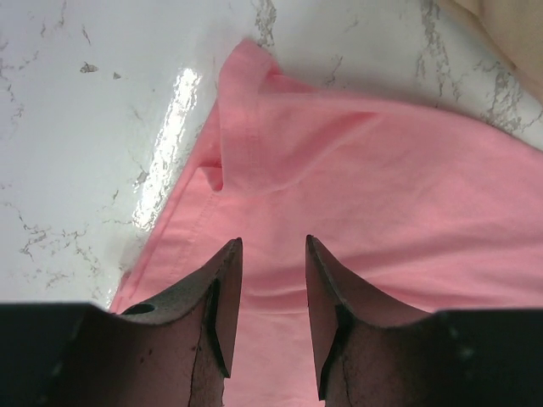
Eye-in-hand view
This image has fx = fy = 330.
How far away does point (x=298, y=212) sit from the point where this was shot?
roughly 227 mm

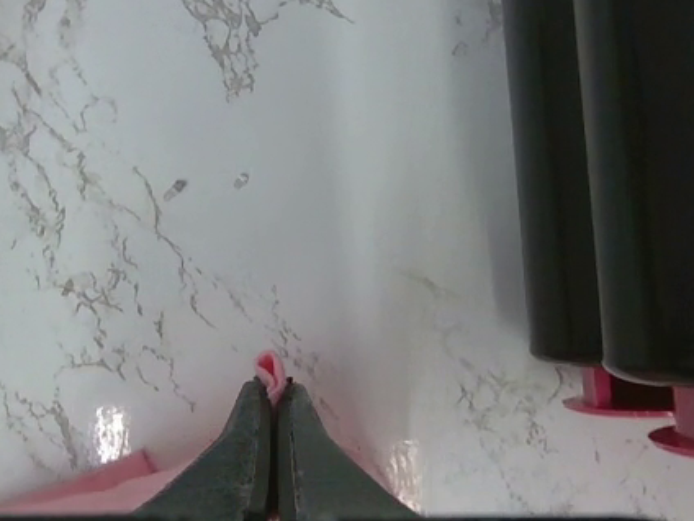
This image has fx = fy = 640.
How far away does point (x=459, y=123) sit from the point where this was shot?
roughly 254 mm

